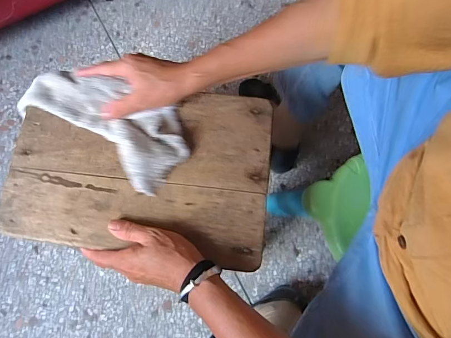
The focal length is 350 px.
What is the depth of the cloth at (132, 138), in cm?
42.7
